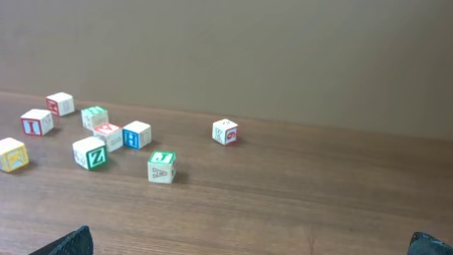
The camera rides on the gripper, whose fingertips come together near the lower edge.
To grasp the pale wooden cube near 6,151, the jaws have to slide left.
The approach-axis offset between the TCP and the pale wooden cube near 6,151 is 28cm.
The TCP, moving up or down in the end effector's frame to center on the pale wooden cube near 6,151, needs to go 12cm down.
